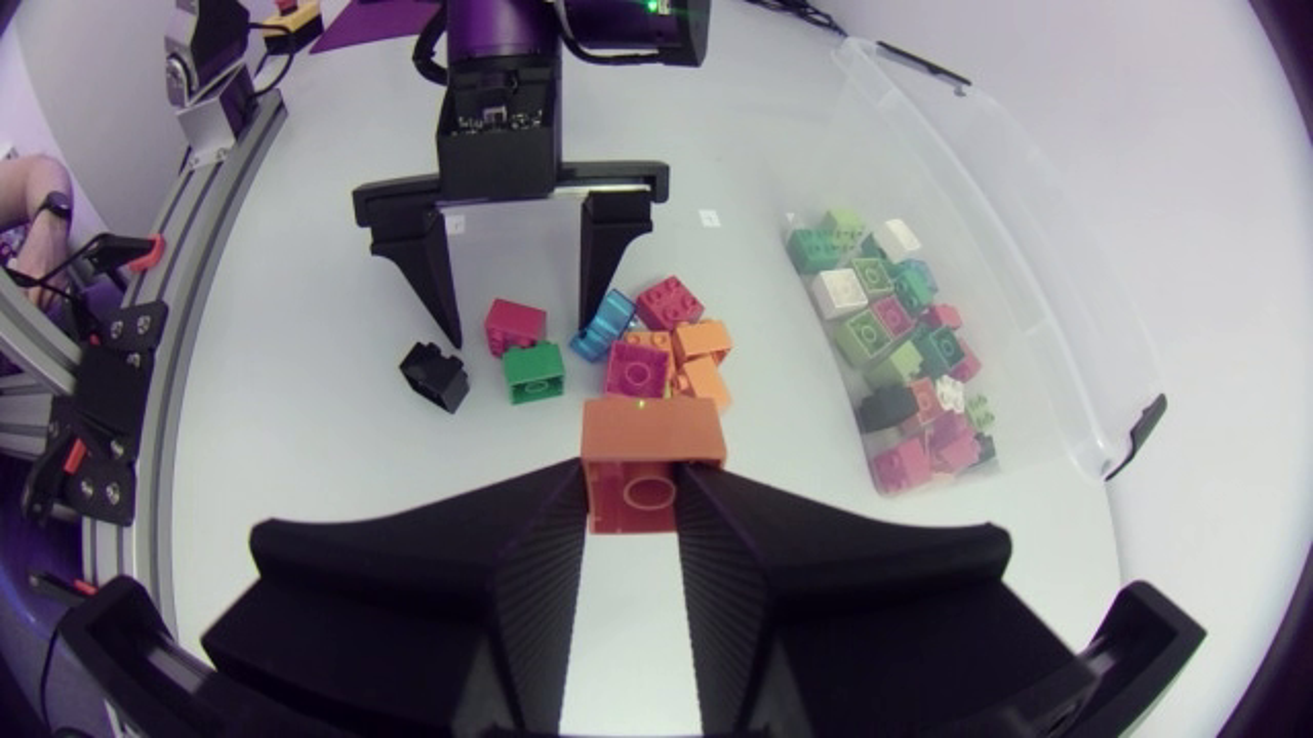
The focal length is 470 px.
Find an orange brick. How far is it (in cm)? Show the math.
Position in the image: (700, 337)
Endpoints: (673, 342), (731, 342)
Size in the image = 731 - 673 = 58 px
True size ≈ 3.5 cm
Depth = focal length * true size / size in the image = 470 * 3.5 / 58 = 28.4 cm
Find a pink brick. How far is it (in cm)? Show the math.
Position in the image: (641, 361)
Endpoints: (607, 366), (665, 377)
Size in the image = sqrt((665 - 607)^2 + (377 - 366)^2) = 59 px
True size ≈ 3.2 cm
Depth = focal length * true size / size in the image = 470 * 3.2 / 59 = 25.5 cm
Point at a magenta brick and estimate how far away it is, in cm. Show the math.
Position in the image: (518, 320)
Endpoints: (485, 328), (544, 328)
Size in the image = 544 - 485 = 59 px
True size ≈ 3.4 cm
Depth = focal length * true size / size in the image = 470 * 3.4 / 59 = 27.1 cm
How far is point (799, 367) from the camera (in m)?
0.312
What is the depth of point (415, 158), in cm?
34.7
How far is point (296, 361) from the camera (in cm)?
24.6
